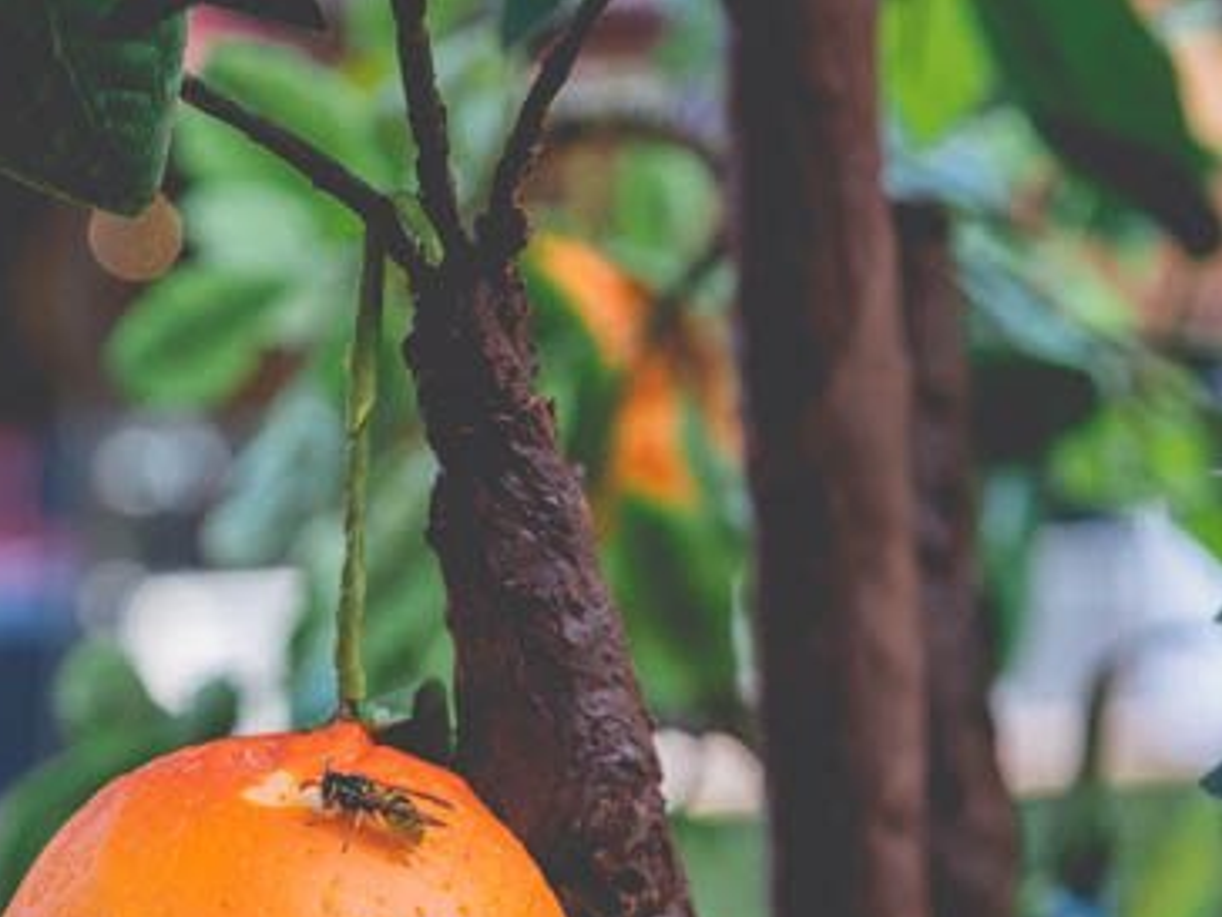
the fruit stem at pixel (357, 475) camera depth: 19.8 in.
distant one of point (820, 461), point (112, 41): Point (820, 461).
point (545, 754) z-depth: 20.4 in.
